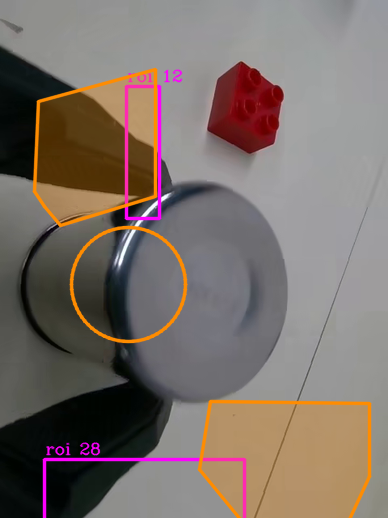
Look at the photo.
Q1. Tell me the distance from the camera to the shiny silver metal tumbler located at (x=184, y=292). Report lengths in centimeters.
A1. The depth is 6.8 cm.

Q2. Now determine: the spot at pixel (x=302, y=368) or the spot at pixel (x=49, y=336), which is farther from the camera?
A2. Probably the spot at pixel (x=302, y=368).

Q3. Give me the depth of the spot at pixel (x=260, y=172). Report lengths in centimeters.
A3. It's about 18.6 cm away.

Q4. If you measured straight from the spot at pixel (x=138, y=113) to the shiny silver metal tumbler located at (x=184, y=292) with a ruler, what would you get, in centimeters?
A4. Around 10.8 cm, point to point.

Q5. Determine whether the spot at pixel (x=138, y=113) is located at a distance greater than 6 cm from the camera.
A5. yes

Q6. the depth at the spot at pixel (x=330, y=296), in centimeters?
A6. About 23.0 cm.

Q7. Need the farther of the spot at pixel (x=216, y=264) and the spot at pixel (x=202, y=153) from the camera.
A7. Looks like the spot at pixel (x=202, y=153).

